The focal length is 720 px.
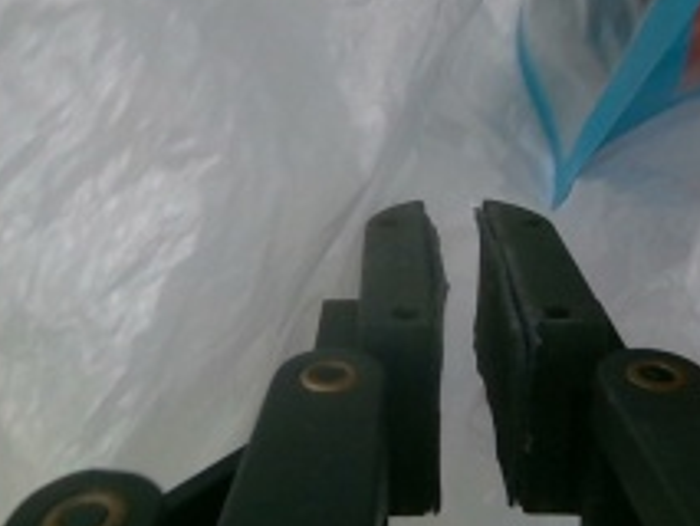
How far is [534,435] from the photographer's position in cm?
7.8

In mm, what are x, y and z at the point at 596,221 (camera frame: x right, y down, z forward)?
(59, -10, 166)

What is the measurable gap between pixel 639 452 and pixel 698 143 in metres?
0.13

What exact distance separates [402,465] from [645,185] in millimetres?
117

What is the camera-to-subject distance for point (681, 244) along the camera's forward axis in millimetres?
163

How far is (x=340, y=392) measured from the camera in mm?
70

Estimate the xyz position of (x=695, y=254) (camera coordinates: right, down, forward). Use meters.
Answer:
(0.080, -0.002, 0.162)

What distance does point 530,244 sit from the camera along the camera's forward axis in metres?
0.10

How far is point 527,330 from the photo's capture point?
0.257 feet

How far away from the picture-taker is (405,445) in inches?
3.04

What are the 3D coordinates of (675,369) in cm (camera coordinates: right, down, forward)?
(3.3, 1.1, 7.1)

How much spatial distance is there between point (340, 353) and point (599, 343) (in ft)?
0.09

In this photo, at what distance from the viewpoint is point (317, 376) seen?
0.241 ft

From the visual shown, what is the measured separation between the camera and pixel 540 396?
0.08 meters

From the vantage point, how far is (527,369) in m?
0.08
